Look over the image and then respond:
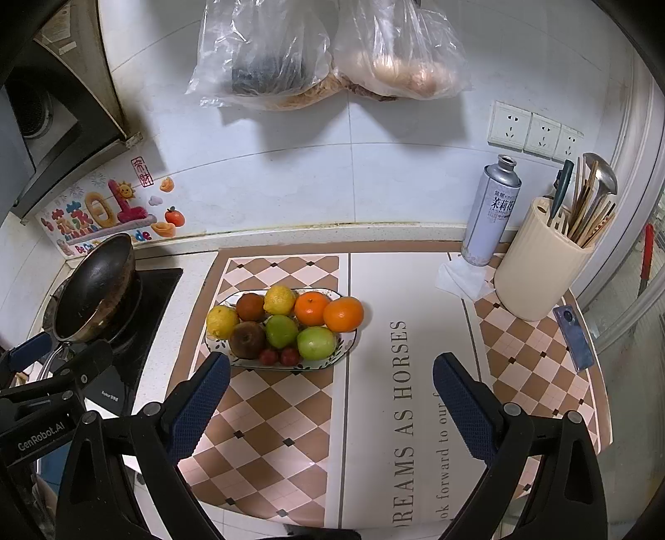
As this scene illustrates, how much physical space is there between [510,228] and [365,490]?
63.3 centimetres

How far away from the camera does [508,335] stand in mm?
397

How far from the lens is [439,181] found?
0.46 m

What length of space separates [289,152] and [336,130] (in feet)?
0.33

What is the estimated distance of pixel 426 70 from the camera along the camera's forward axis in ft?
0.73

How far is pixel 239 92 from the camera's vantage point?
0.24 m

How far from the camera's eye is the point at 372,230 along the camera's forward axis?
22.13 inches

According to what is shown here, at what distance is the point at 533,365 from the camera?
35.0 centimetres

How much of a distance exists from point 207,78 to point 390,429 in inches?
21.10

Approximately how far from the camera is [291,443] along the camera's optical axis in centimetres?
33.2

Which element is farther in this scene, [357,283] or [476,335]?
[357,283]

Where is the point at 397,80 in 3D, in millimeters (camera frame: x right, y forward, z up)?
(81, 233, 246)

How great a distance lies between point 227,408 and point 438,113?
622 millimetres

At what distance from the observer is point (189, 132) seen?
1.258ft

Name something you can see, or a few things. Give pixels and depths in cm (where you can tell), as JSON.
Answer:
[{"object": "flat grey-blue phone", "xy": [573, 337]}, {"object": "silver cylindrical can", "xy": [491, 212], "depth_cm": 40.5}, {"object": "ribbed cream utensil holder", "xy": [540, 266], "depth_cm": 32.7}]

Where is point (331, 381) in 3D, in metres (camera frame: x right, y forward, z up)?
(0.001, 0.394, -0.159)

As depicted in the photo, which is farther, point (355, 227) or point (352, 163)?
point (355, 227)
